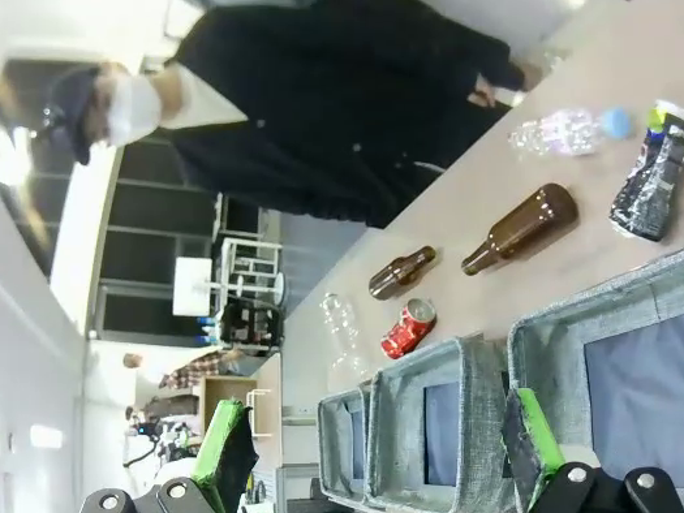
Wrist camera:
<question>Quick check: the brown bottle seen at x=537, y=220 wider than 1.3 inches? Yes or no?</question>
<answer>Yes</answer>
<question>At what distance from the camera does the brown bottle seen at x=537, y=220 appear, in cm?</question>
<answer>51.0</answer>
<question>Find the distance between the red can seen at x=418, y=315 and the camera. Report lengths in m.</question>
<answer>0.785</answer>
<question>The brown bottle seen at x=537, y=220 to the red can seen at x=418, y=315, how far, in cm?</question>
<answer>31.8</answer>
